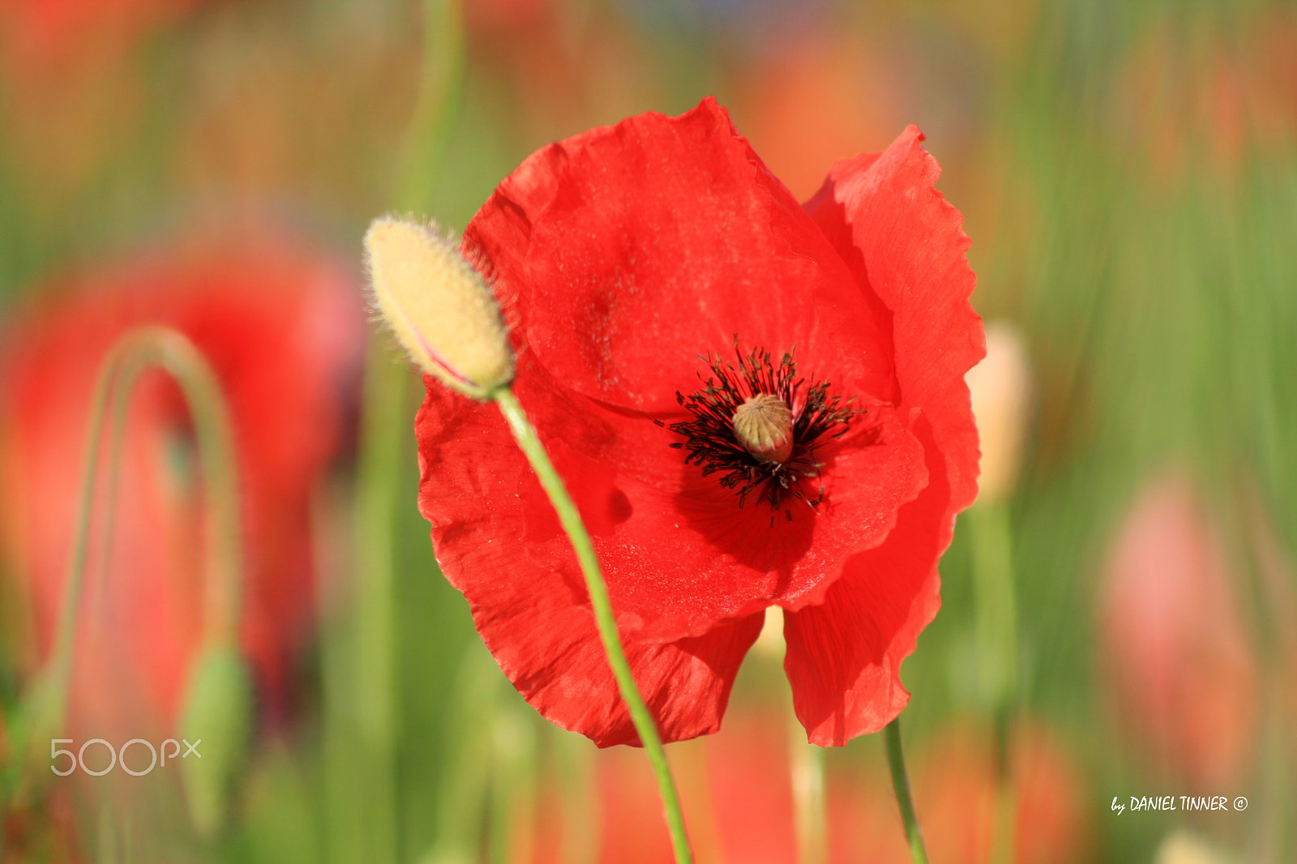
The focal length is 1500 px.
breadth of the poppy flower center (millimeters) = 21
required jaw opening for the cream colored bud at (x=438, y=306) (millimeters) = 9
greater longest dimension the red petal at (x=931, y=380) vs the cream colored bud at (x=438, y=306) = red petal
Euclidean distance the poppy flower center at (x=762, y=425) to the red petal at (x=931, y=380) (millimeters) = 30
